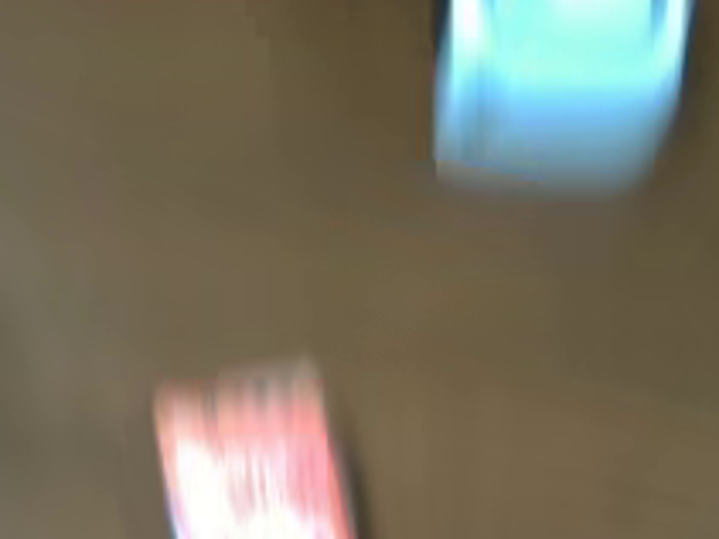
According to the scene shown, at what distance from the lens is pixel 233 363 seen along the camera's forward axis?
1.269ft

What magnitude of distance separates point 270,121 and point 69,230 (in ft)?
0.288

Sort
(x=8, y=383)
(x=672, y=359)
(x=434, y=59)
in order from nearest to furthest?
(x=8, y=383)
(x=672, y=359)
(x=434, y=59)

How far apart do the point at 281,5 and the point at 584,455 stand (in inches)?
8.45

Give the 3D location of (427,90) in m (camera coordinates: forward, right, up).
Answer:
(0.445, 0.027, 0.070)

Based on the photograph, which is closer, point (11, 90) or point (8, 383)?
point (8, 383)

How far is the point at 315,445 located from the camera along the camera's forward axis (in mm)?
351

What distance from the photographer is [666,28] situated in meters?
0.407

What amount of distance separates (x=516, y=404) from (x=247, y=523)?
4.34 inches

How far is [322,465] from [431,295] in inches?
3.46

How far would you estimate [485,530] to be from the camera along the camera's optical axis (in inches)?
14.63

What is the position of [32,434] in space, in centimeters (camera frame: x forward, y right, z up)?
(36.7, -11.0, -5.6)

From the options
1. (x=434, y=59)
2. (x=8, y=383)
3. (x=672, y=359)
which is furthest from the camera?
(x=434, y=59)

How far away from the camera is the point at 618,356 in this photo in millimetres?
405

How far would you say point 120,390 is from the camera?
0.377 meters

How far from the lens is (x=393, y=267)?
410 mm

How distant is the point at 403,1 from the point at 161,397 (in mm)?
195

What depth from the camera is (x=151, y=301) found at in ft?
1.288

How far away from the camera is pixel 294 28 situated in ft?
1.476

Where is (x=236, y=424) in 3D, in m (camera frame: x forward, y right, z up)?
(0.350, -0.039, -0.050)

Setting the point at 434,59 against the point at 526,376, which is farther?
the point at 434,59

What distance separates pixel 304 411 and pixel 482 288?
0.092 m
